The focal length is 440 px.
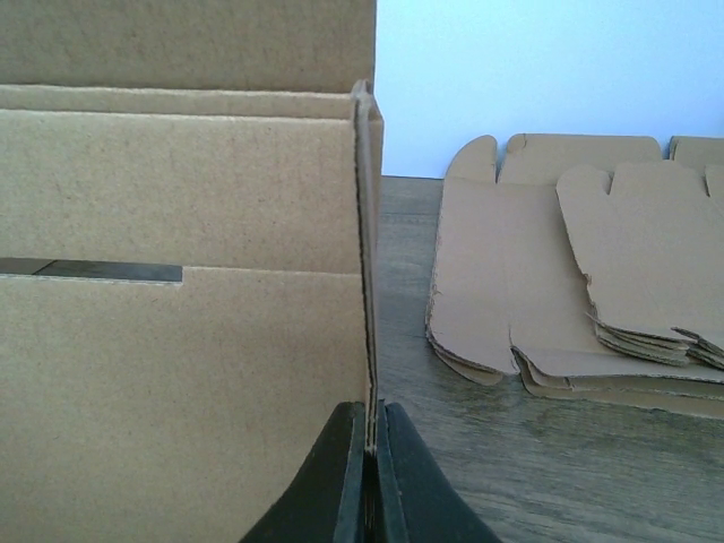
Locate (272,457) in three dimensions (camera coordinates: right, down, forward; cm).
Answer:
(-2.1, 4.5, 10.7)

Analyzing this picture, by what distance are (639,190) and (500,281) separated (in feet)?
0.610

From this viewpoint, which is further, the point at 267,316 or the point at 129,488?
the point at 129,488

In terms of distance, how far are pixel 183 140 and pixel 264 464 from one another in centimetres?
7.7

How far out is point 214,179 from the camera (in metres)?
0.081

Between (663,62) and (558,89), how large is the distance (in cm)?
9.9

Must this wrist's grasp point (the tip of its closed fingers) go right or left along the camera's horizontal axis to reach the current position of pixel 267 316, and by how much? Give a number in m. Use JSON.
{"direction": "left", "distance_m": 0.021}

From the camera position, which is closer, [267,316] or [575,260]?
[267,316]

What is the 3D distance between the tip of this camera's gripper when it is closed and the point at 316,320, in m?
0.027

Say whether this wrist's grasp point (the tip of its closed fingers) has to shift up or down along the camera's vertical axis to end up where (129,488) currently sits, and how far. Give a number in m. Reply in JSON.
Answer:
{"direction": "down", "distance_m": 0.024}

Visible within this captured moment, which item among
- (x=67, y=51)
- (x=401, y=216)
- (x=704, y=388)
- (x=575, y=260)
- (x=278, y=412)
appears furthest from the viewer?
(x=401, y=216)

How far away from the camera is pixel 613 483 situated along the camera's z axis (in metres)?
0.243

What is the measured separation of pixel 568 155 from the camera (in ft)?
1.624

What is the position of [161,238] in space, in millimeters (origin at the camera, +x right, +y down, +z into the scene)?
(-39, -7, 86)

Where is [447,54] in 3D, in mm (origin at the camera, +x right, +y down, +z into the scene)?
(96, -237, 479)

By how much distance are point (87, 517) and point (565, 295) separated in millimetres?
333

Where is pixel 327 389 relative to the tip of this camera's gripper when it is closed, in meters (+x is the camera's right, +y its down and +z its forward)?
(-0.009, -0.008, 0.003)

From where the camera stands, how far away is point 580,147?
19.44 inches

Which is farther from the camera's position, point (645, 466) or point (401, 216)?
point (401, 216)

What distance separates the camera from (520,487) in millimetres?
244

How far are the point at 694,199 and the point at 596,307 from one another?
200mm

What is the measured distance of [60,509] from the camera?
0.409ft

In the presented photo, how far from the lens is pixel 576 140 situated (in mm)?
496

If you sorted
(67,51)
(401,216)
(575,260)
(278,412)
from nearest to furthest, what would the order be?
(67,51) → (278,412) → (575,260) → (401,216)

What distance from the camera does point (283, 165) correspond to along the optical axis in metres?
0.078

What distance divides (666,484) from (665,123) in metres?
0.406

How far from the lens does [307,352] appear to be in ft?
0.308
